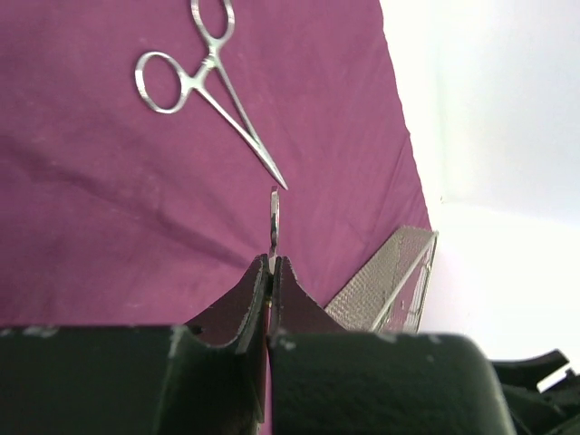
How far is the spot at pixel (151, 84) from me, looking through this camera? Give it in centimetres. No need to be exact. 17 centimetres
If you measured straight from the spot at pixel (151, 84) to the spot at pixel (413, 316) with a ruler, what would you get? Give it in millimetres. 663 millimetres
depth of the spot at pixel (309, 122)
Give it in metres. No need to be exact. 0.30 metres
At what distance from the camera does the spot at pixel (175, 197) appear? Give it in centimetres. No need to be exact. 20 centimetres
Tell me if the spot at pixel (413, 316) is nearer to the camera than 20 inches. No
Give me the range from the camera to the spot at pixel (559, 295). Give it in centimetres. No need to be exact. 88 centimetres
